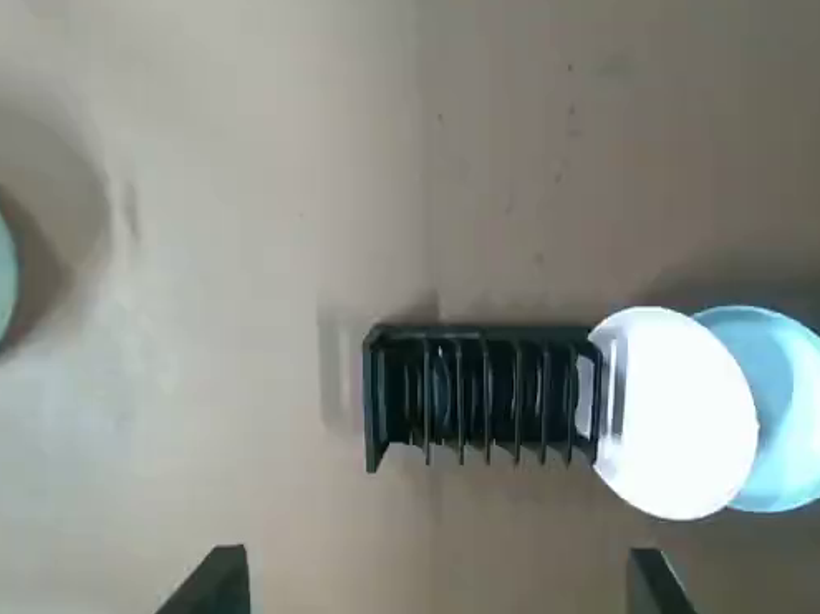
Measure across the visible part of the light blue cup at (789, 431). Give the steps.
Physical size ≈ 17.0 cm
Opposite edges: (767, 309), (803, 504)
Apparent size = sqrt((803 - 767)^2 + (504 - 309)^2) = 198 px
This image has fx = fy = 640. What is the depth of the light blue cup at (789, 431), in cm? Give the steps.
Depth = focal length * physical size / apparent size = 640 * 17.0 / 198 = 54.9 cm
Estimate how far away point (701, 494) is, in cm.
53.5
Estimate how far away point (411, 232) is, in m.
0.603
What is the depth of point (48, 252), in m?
0.603
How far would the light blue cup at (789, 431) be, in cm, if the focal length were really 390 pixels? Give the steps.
Depth = focal length * physical size / apparent size = 390 * 17.0 / 198 = 33.5 cm
